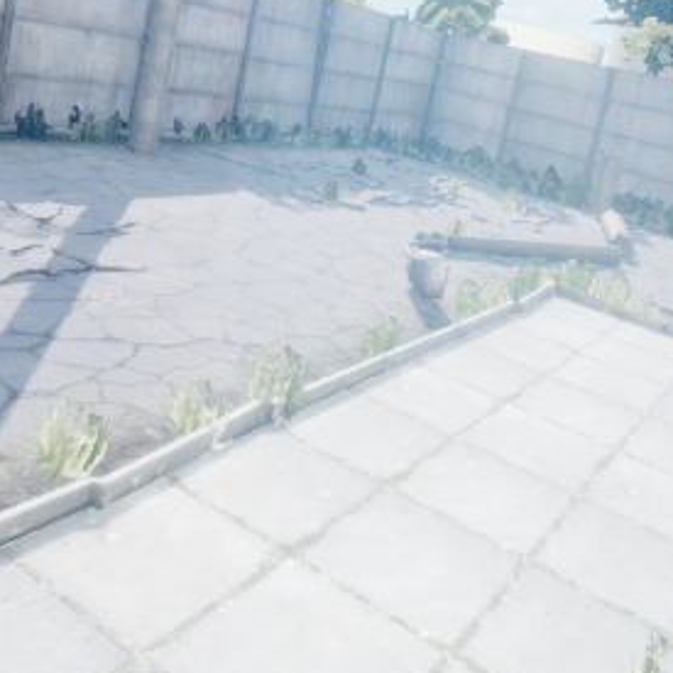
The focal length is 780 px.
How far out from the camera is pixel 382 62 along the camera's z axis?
21751 mm

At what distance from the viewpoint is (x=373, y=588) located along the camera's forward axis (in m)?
4.44

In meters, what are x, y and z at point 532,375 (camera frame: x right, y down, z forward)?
(1.93, 0.34, 7.66)

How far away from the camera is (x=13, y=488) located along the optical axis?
471 cm

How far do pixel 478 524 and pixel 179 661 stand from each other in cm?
206

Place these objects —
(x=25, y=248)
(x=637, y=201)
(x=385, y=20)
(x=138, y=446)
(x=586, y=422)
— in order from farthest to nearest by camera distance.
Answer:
(x=385, y=20) > (x=637, y=201) > (x=25, y=248) > (x=586, y=422) > (x=138, y=446)

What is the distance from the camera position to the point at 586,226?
1646 centimetres

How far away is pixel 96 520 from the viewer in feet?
15.0

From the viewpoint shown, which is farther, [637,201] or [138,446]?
[637,201]

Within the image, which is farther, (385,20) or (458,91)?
(458,91)

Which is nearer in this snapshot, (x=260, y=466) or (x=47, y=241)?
(x=260, y=466)

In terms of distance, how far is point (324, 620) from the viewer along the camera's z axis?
4.17 metres

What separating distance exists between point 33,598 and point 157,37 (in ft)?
37.0

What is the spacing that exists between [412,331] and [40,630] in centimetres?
495

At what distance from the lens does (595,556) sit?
198 inches

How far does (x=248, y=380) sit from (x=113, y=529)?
167 cm

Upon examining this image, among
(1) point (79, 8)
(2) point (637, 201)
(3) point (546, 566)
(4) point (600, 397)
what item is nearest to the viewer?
(3) point (546, 566)

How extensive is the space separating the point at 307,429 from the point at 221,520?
1254 mm

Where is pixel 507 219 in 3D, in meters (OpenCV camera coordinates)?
(3.46, -2.39, 15.26)

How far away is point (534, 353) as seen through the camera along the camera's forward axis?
8.25m

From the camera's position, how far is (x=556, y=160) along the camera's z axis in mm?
22775

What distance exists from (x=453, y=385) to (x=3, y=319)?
3.74 m

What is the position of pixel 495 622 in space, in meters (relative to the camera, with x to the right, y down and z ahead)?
(0.85, 1.43, 4.35)
